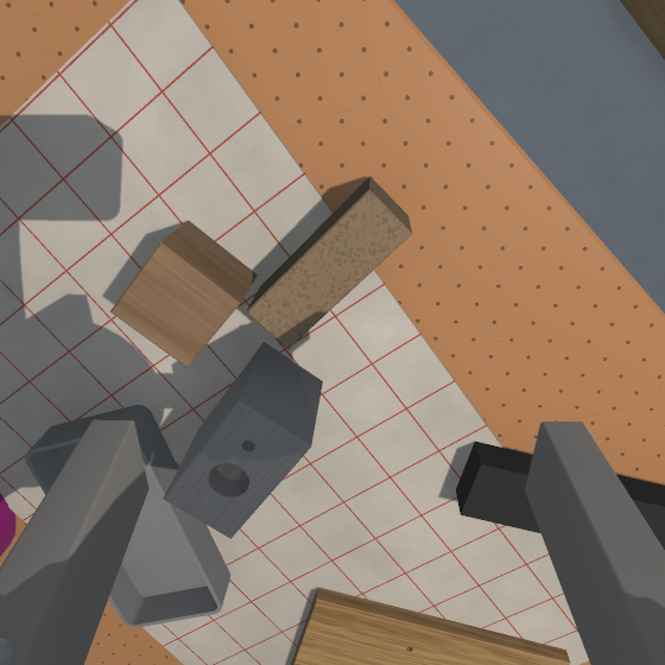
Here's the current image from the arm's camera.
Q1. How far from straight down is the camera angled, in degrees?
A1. 24

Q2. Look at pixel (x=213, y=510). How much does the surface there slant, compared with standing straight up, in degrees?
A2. 90

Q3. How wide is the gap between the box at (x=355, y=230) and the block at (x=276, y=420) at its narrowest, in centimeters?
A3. 2

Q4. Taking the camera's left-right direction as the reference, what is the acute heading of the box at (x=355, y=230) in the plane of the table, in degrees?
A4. 46

